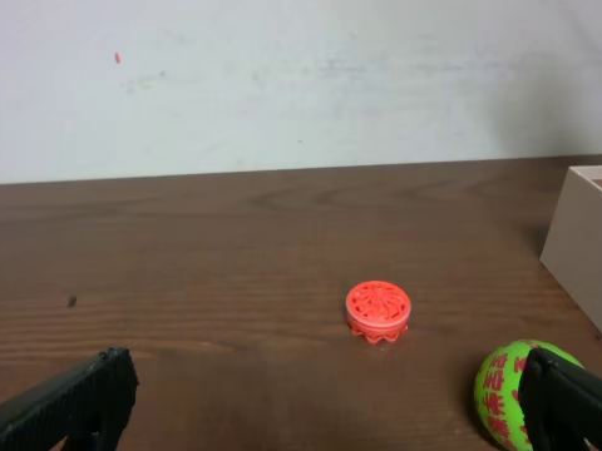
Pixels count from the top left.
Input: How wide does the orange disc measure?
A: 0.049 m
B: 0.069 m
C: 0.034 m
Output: A
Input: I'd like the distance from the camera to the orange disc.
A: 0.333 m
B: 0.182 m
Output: A
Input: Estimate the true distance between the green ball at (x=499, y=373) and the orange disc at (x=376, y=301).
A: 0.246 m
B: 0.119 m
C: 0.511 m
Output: B
